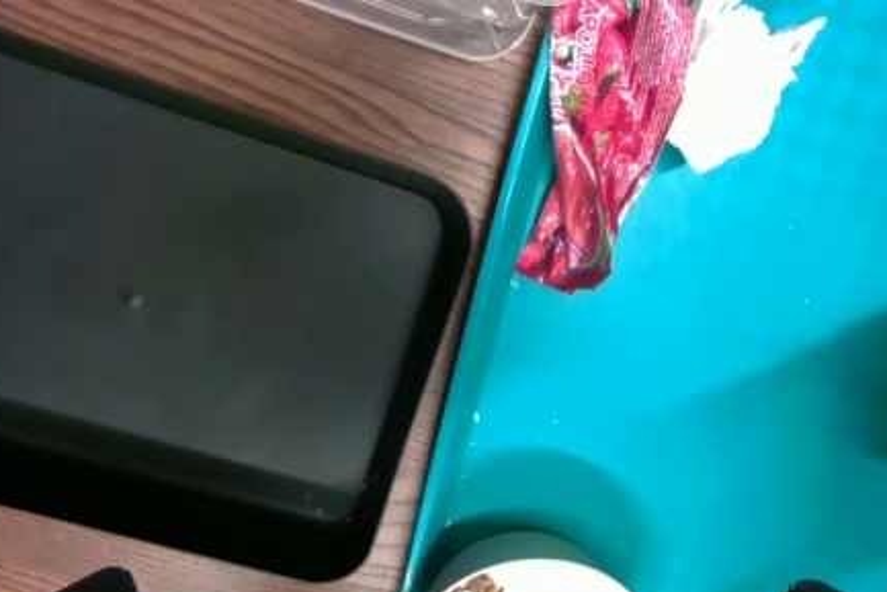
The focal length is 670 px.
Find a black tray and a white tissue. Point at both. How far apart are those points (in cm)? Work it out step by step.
Black tray: at (130, 283), depth ≈ 29.5 cm
White tissue: at (744, 58), depth ≈ 25.0 cm
Offset in the image plane ≈ 26.7 cm
Depth offset = 29.5 - 25.0 = 4.5 cm
Straight-line distance = √(offset in the image plane² + depth offset²) = √(26.7² + 4.5²) = 27.1 cm
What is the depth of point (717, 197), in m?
0.300
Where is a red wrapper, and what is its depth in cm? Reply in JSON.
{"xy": [621, 39], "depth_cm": 25.4}
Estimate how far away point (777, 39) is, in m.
0.249
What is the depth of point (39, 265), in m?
0.290
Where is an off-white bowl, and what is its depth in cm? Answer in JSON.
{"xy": [527, 556], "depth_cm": 31.0}
